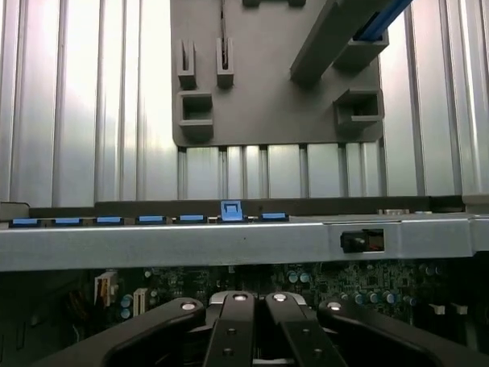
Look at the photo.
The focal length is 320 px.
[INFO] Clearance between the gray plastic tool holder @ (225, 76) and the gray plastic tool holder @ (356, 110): 0.10m
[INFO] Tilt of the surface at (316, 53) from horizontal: 89 deg
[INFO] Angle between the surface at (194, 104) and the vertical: 7 deg
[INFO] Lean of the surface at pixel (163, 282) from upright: 88 deg
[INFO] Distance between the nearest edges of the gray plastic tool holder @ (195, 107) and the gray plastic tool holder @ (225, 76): 0.02m
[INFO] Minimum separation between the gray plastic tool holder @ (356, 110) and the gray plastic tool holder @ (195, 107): 0.12m
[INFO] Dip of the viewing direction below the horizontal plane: 83 deg
